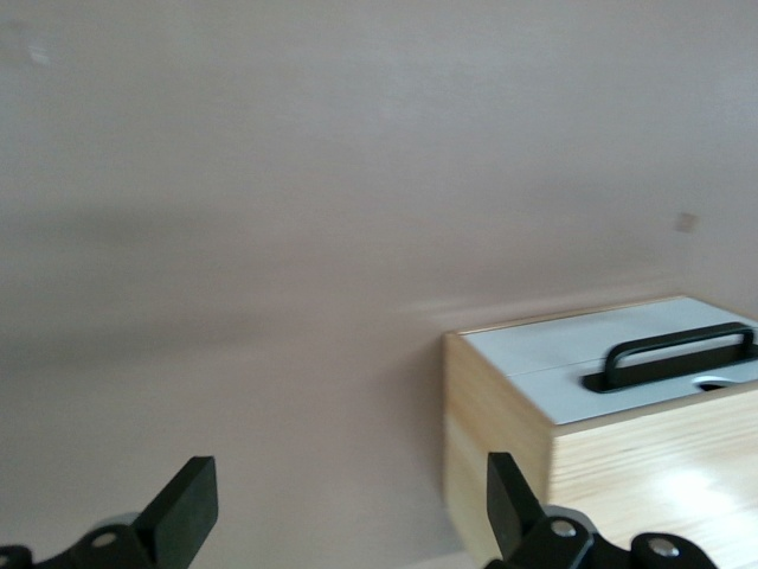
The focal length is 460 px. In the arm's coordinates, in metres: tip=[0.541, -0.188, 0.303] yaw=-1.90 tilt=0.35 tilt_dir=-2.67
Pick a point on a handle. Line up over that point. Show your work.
Handle: at (604, 382)
Where the gripper would land: (291, 258)
Offset right in the picture ~ 0.245 m
Offset up in the picture ~ -0.093 m
Picture right, in the arm's axes = (cos(yaw), sin(yaw)) = (cos(-1.90), sin(-1.90)) = (-0.323, -0.946)
Picture up, in the arm's axes = (-sin(yaw), cos(yaw)) = (0.946, -0.323)
Move = offset right * picture right + offset up * picture up = 0.245 * (-0.323, -0.946) + (-0.093) * (0.946, -0.323) = (-0.167, -0.202) m
Target = tip + move = (0.541, -0.188) + (-0.167, -0.202) = (0.374, -0.390) m
Distance to move = sqrt((-0.167)**2 + (-0.202)**2) = 0.262 m
Lined up before the move (within 0.02 m)? 0.262 >= 0.02, so no
